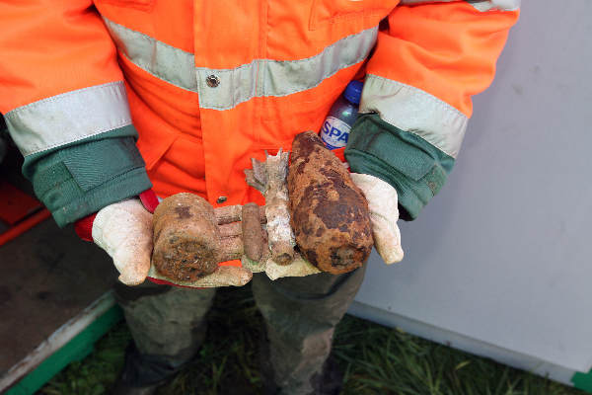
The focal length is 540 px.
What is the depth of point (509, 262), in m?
1.08
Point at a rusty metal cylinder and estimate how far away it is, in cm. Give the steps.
Pixel: (327, 208)
Edges: (302, 133), (347, 271)
Apparent span = sqrt((347 - 302)^2 + (271 - 133)^2) = 145 px
Physical span ≈ 17.1 cm
Depth = focal length * physical span / apparent span = 540 * 17.1 / 145 = 63.7 cm
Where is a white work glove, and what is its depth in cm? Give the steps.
Pixel: (138, 246)
Edges: (93, 222), (245, 283)
Apparent span = sqrt((245 - 93)^2 + (283 - 222)^2) = 164 px
Physical span ≈ 19.6 cm
Depth = focal length * physical span / apparent span = 540 * 19.6 / 164 = 64.5 cm
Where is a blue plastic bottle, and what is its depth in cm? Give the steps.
Pixel: (341, 117)
Edges: (329, 148), (358, 81)
Apparent span = sqrt((358 - 329)^2 + (148 - 81)^2) = 73 px
Physical span ≈ 10.9 cm
Depth = focal length * physical span / apparent span = 540 * 10.9 / 73 = 80.6 cm
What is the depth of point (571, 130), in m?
0.88
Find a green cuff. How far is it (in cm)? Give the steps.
Pixel: (88, 174)
Edges: (35, 190), (142, 159)
Apparent span = sqrt((142 - 35)^2 + (190 - 159)^2) = 111 px
Physical span ≈ 13.6 cm
Depth = focal length * physical span / apparent span = 540 * 13.6 / 111 = 66.2 cm
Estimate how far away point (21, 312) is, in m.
1.09
